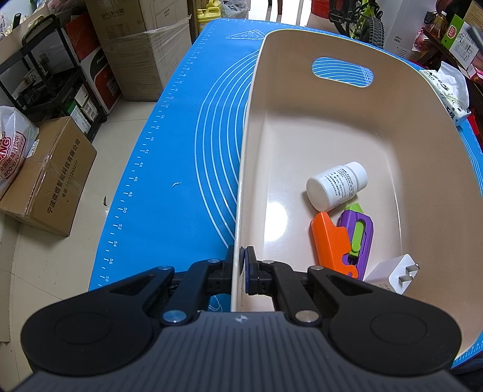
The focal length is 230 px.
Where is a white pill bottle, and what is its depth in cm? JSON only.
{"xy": [337, 185], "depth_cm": 19.7}
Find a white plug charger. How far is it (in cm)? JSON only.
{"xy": [392, 273], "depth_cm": 15.4}
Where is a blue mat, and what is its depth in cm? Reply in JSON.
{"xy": [180, 157], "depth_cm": 25.2}
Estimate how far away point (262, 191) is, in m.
0.231
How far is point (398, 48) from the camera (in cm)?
94.5
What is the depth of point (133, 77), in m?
0.800
